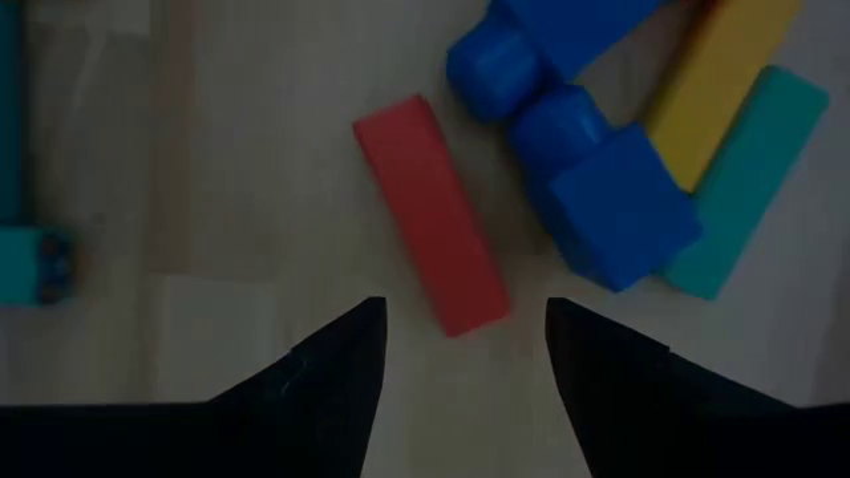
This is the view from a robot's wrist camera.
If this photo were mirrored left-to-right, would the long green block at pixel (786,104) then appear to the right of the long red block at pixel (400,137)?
no
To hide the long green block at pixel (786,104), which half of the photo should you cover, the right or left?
right
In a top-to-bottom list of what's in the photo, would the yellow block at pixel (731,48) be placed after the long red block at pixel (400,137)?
no
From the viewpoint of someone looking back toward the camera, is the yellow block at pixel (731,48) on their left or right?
left
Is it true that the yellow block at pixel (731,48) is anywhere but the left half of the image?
yes
